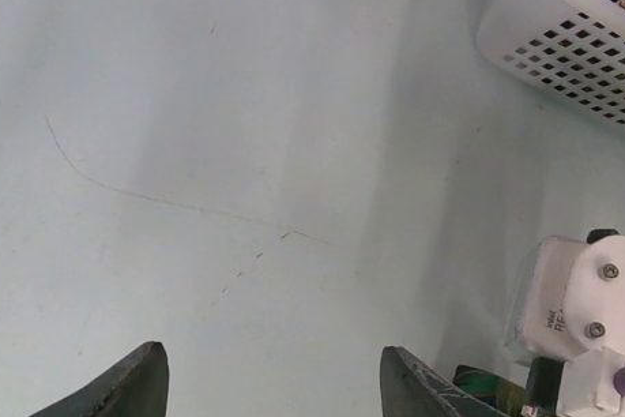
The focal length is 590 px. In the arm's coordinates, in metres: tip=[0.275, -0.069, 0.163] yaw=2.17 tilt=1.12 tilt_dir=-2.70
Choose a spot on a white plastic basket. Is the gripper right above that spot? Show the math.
White plastic basket: pixel (560, 36)
Spot straight below the gripper: (179, 388)
Gap right in the picture ≈ 0.197 m
Gap up in the picture ≈ 0.193 m
Picture right, in the arm's axes = (cos(yaw), sin(yaw)) = (cos(2.17), sin(2.17)) = (-0.564, 0.826)
Picture up, in the arm's axes = (-sin(yaw), cos(yaw)) = (-0.826, -0.564)
Move = gap right × picture right + gap up × picture up = 0.197 × (-0.564, 0.826) + 0.193 × (-0.826, -0.564) = (-0.271, 0.054) m
New position = tip + move = (0.275, -0.069) + (-0.271, 0.054) = (0.004, -0.015) m
Distance to move = √((-0.271)² + 0.054²) = 0.276 m
Lined up (within 0.02 m)? 0.276 ≥ 0.02, so no
